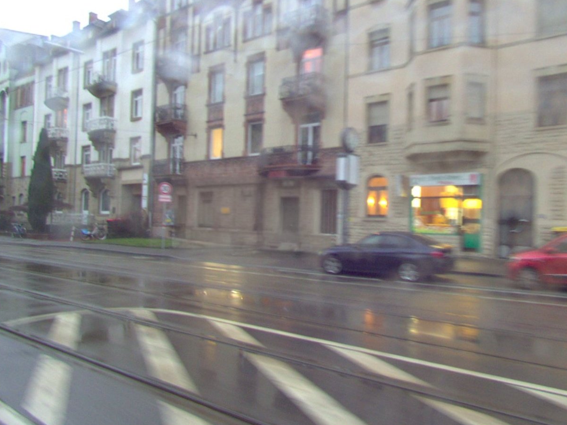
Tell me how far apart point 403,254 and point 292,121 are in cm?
1353

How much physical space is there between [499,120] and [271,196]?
43.6 ft

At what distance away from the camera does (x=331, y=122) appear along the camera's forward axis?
2396 centimetres

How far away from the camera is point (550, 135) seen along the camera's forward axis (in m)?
17.1

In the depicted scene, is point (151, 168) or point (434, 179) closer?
point (434, 179)

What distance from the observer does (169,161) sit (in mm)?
33159

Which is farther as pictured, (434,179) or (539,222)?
(434,179)

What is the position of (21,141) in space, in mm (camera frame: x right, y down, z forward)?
(-26427, -7040, 49644)

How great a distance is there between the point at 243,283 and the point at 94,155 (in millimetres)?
31396

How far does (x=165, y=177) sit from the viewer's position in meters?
31.5

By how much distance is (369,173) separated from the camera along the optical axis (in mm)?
22355

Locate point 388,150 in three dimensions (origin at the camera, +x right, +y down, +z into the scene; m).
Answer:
(4.96, -2.84, 21.69)

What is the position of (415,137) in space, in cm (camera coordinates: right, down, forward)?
(566, -312, 1964)

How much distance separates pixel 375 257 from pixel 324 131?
11161 millimetres

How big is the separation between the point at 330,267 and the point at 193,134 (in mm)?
18698

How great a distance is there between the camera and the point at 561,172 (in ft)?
55.3

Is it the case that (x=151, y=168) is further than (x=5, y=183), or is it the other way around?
(x=5, y=183)

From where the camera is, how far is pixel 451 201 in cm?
2319

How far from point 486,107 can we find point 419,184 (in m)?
4.11

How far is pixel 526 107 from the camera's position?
1775 centimetres

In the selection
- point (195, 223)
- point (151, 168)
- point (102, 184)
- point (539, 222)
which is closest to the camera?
point (539, 222)

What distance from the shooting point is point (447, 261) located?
13349 mm

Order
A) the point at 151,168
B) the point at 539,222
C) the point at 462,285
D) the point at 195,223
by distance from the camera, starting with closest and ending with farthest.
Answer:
the point at 462,285
the point at 539,222
the point at 195,223
the point at 151,168
